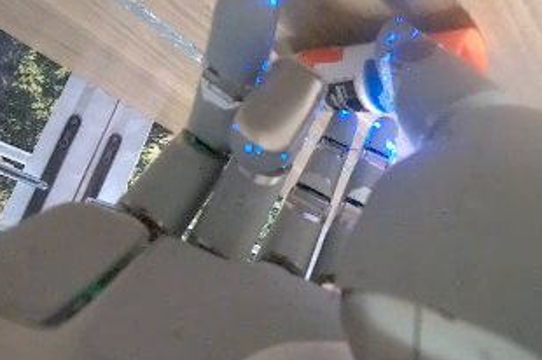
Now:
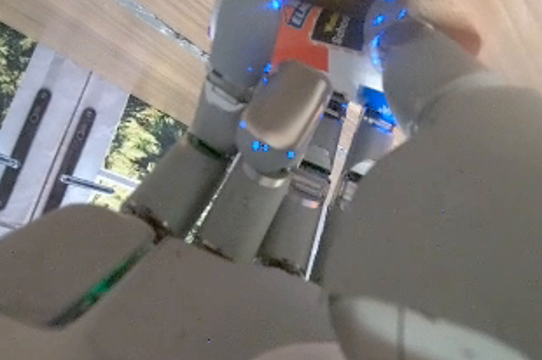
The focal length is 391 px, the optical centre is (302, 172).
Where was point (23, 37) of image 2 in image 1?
[59, 67]
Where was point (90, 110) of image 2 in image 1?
[116, 136]
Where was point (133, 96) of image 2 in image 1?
[157, 124]
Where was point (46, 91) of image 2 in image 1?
[76, 117]
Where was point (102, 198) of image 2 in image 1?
hidden
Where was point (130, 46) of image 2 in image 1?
[162, 74]
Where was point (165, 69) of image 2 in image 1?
[192, 95]
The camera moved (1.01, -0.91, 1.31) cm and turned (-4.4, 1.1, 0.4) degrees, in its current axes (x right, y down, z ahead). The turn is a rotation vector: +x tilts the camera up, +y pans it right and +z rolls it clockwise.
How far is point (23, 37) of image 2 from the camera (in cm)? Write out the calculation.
Match in image 1: (59, 67)
Lens distortion: small, but non-square pixels can throw off triangulation
Estimated depth ~ 41.5 cm
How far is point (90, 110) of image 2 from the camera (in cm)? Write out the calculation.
Match in image 1: (116, 136)
Lens distortion: small
Without the rotation = (116, 136) rotated by (4.4, -1.1, -0.4) degrees = (104, 106)
Shift in x = 104 - 90 = 14 px
Pixels from centre = 104 - 302 = -198 px
Depth = (focal length * move right - pixels from centre * move ahead) / shift = (391 * 1.01 - (-198) * 1.31) / 14 = (394.91 - (-259.38)) / 14 = 654.29 / 14 = 46.7 cm
